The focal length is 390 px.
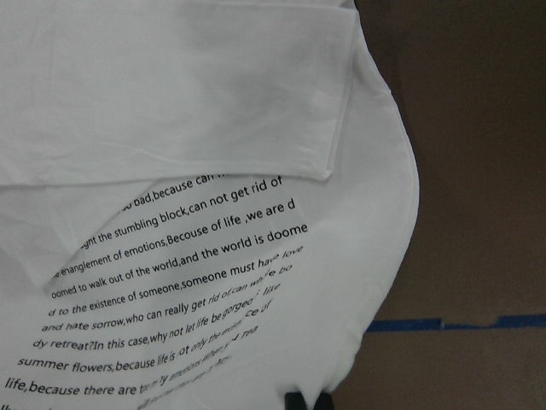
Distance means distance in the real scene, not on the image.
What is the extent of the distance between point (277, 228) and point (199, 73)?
0.153 m

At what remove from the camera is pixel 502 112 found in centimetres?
28.6

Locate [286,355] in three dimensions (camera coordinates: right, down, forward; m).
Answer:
(0.006, 0.075, 0.195)

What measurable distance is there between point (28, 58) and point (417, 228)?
41.6 centimetres

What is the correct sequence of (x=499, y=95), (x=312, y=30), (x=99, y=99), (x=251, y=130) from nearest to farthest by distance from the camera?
(x=499, y=95) → (x=312, y=30) → (x=251, y=130) → (x=99, y=99)

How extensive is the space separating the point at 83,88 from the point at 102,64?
3.4cm

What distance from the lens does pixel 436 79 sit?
29.6cm

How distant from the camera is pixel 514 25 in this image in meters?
0.275

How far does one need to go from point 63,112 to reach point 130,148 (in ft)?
0.290

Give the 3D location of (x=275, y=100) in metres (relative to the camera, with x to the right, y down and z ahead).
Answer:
(0.002, -0.087, 0.331)

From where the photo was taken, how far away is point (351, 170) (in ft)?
1.041

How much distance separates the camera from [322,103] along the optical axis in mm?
321

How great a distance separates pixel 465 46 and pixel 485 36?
1.4 cm

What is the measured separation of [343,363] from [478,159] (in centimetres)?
19.7

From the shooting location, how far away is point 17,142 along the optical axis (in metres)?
0.427

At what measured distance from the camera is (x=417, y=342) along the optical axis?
0.333 meters

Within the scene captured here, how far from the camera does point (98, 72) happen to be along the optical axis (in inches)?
15.06

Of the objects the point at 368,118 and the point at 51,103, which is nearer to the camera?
the point at 368,118

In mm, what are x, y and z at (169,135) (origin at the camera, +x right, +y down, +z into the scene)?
(-97, -63, 366)

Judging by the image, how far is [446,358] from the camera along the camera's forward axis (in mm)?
328

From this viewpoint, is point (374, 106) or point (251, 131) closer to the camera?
point (374, 106)

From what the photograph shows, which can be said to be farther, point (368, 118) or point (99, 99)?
point (99, 99)

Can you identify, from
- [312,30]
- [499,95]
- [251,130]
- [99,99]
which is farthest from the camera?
[99,99]
